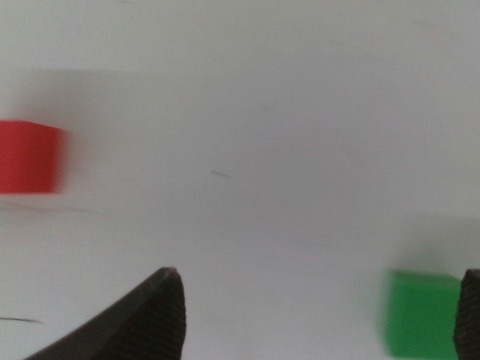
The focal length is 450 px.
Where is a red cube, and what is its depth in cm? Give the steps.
Position in the image: (19, 145)
Edges: (20, 121), (20, 192)
Size in pixels = 192 - 121 = 71 px
Physical size ≈ 4.9 cm
Distance = focal length * physical size / size in pixels = 450 * 4.9 / 71 = 31.1 cm
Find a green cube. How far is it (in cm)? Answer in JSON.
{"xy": [423, 294], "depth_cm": 29.0}
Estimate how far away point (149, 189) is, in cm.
34.4
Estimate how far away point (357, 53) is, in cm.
34.3
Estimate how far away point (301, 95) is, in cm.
34.3
